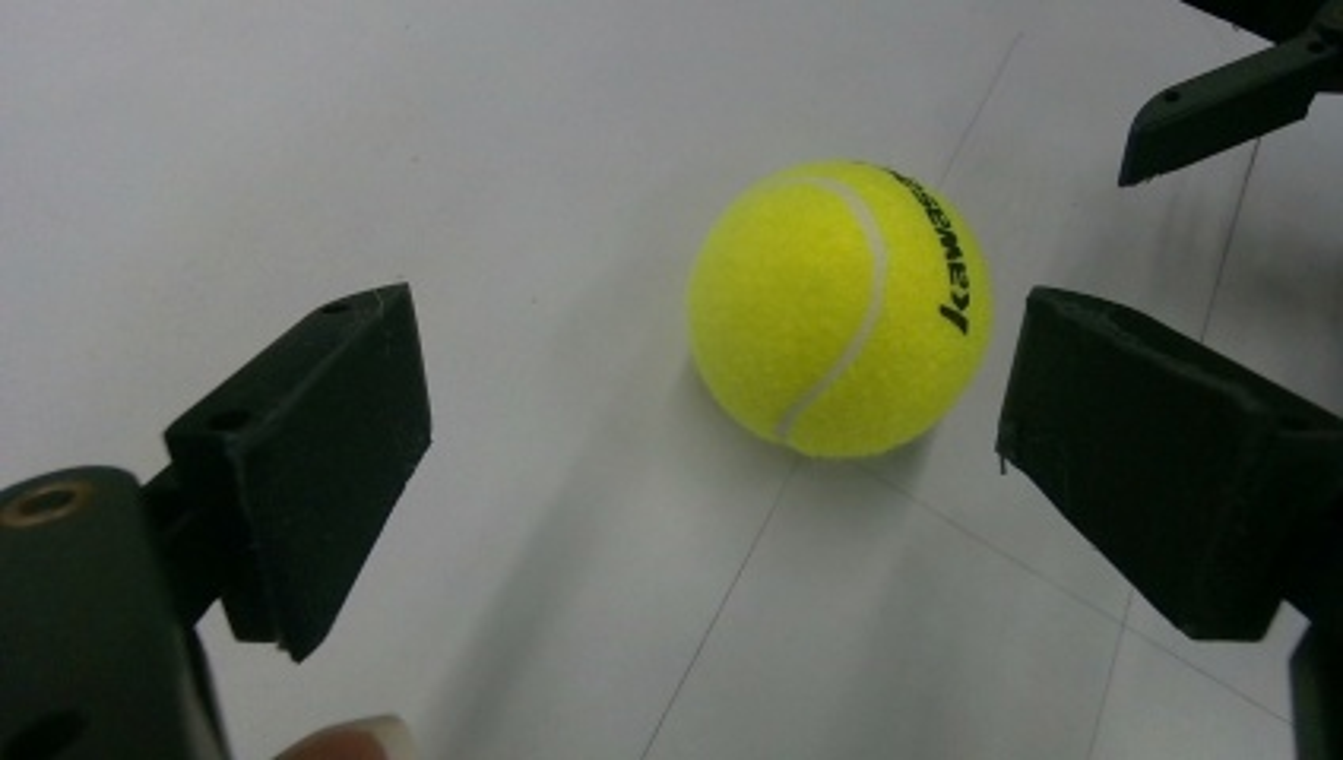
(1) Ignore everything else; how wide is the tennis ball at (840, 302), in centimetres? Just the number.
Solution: 6.2
